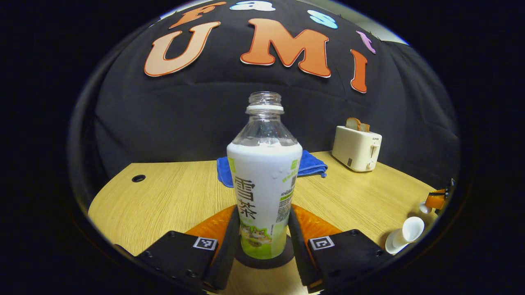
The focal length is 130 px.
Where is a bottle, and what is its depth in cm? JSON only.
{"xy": [265, 150], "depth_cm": 7.3}
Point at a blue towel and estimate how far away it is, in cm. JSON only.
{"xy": [312, 166], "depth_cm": 35.5}
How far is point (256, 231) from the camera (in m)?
0.090
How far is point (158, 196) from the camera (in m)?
0.211
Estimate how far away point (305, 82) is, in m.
0.388
